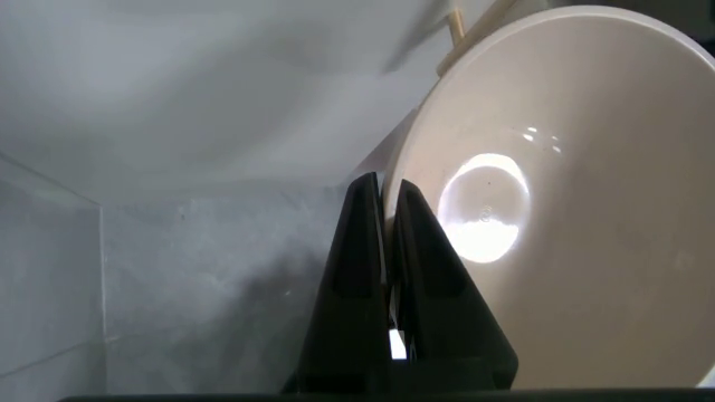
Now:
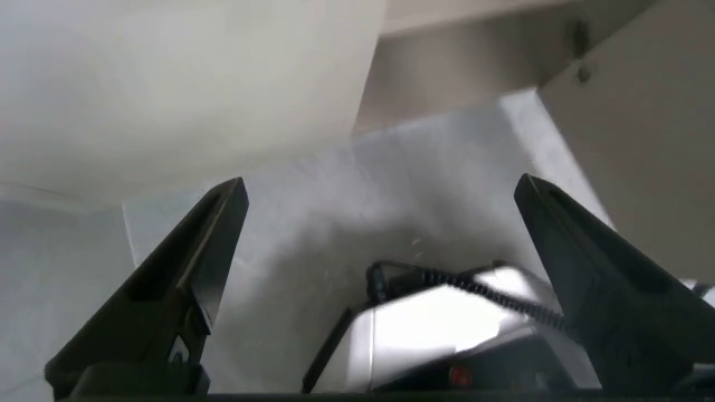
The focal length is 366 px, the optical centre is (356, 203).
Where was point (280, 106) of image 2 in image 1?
[306, 147]
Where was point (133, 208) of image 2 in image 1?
[113, 211]
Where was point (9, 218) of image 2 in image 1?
[14, 208]
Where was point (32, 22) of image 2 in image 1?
[175, 64]
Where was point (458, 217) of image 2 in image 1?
hidden
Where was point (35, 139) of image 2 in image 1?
[93, 142]
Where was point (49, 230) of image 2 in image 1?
[42, 224]
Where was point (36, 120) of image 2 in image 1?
[109, 128]
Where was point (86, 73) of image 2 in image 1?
[181, 101]
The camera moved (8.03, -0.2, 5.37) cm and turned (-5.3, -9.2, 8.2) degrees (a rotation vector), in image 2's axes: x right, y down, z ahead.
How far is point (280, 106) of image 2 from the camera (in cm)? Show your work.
Match in image 1: (306, 147)
Lens distortion: small
With the camera's turn undone = (306, 147) rotated by (5.3, 9.2, -8.2) degrees = (355, 116)
Shift in x = 355 − 280 = 75 px
Pixels from centre = 355 − 356 = -1 px
Depth = (focal length × move right − pixels from centre × move ahead) / shift = (366 × 8.03 − (-1) × 5.37) / 75 = (2938.98 − (-5.37)) / 75 = 2944.35 / 75 = 39.3 cm
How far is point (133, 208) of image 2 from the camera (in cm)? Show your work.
Match in image 1: (113, 211)
Lens distortion: small
With the camera's turn undone = (113, 211) rotated by (5.3, 9.2, -8.2) degrees = (191, 206)
Shift in x = 191 − 133 = 58 px
Pixels from centre = 191 − 356 = -165 px
Depth = (focal length × move right − pixels from centre × move ahead) / shift = (366 × 8.03 − (-165) × 5.37) / 58 = (2938.98 − (-886.05)) / 58 = 3825.03 / 58 = 65.9 cm
